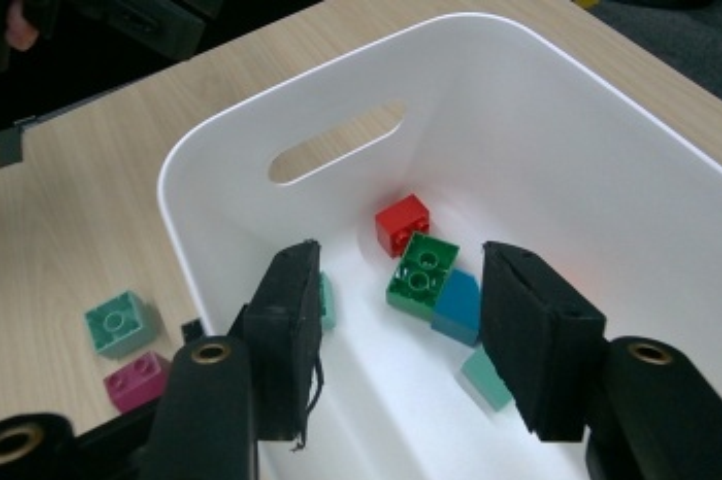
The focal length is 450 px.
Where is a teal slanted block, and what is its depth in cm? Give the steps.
Pixel: (118, 322)
Endpoints: (106, 301), (131, 351)
Size in pixels = √((131 - 106)² + (351 - 301)²) = 56 px
Actual size ≈ 3.7 cm
Depth = focal length · actual size / size in pixels = 450 · 3.7 / 56 = 29.7 cm
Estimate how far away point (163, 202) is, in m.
0.17
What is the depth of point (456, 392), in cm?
26.7
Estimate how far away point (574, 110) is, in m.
0.20
